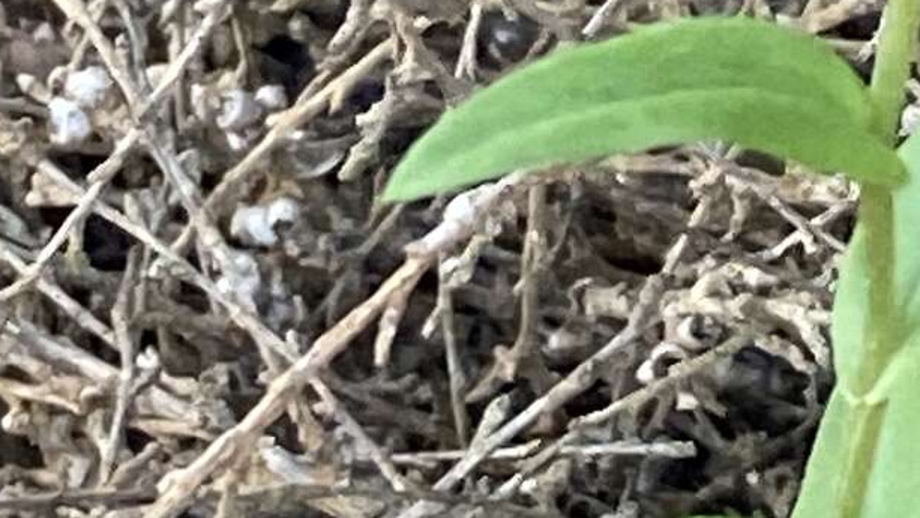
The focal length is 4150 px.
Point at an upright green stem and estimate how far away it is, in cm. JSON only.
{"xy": [884, 204], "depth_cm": 27.4}
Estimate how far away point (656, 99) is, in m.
0.26
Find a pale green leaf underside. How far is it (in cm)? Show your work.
Pixel: (658, 107)
Edge pixels: (398, 162), (866, 89)
Apparent size = sqrt((866 - 398)^2 + (162 - 89)^2) = 474 px
True size: about 3.0 cm
Distance = focal length * true size / apparent size = 4150 * 3.0 / 474 = 26.3 cm
